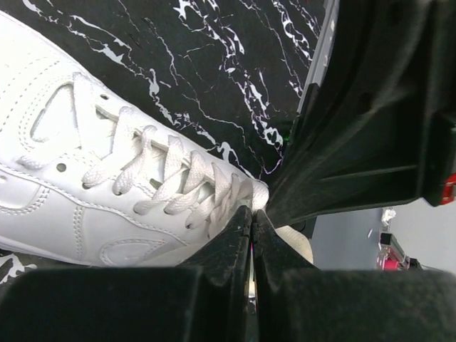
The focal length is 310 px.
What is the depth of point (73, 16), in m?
0.203
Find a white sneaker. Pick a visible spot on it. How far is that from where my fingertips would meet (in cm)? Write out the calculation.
Where the fingertips would meet: at (250, 210), depth ≈ 14.9 cm
White sneaker: at (91, 189), depth ≈ 14.3 cm
Ahead = object depth − fingertip depth = 14.3 − 14.9 = -0.6 cm
Right of the fingertips ≈ -7.4 cm
Down from the fingertips ≈ -1.1 cm
Straight-line distance = √(ahead² + right² + down²) = √((-0.6)² + (-7.4)² + (-1.1)²) = 7.5 cm
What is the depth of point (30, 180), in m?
0.133
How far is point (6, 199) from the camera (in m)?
0.134
